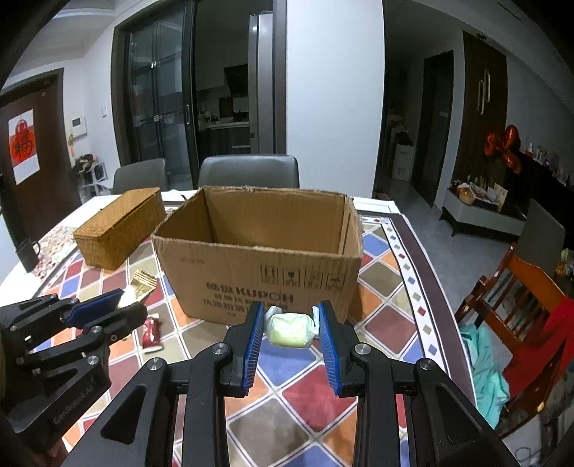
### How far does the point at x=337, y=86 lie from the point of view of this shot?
40.5 inches.

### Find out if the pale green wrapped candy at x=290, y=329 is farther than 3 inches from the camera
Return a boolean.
True

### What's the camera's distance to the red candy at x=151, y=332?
10.0 inches.

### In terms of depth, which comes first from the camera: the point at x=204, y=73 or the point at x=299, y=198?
The point at x=299, y=198.

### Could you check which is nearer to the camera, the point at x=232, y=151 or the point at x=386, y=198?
The point at x=386, y=198.

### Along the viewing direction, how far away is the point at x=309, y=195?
12.2 inches.

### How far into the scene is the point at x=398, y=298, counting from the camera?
13.2 inches.

